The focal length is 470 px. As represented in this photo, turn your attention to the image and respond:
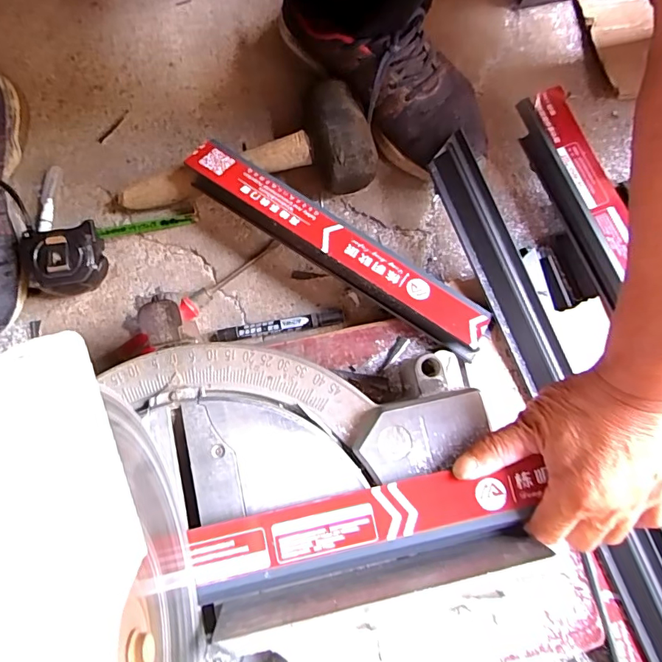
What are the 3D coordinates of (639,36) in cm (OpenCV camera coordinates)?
(35.5, -33.9, 54.4)

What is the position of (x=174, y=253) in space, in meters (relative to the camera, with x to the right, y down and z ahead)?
(-0.165, -0.082, 0.499)

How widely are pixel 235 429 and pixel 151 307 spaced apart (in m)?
0.12

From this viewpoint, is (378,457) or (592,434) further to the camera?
(378,457)

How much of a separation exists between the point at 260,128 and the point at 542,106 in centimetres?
29.6

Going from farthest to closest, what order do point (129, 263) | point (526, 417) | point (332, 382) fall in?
point (129, 263) → point (332, 382) → point (526, 417)

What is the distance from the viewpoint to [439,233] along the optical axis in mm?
508

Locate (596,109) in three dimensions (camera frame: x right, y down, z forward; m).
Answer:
(0.298, -0.248, 0.531)

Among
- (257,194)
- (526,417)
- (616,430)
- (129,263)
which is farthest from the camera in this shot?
(129,263)

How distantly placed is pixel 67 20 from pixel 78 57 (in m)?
0.05

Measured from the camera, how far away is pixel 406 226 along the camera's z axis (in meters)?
0.51

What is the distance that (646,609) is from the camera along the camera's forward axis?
1.372 ft

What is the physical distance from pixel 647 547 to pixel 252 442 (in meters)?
0.37

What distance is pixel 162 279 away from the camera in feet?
1.62

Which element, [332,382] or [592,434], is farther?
[332,382]

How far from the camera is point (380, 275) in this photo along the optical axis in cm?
44.0

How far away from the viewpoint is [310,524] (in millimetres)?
336

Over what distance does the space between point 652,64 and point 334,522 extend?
316 mm

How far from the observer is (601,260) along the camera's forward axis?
455mm

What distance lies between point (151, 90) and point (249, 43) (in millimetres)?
124

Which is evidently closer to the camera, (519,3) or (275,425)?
(275,425)

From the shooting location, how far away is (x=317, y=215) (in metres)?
0.45

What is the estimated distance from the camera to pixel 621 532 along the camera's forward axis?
0.33 m
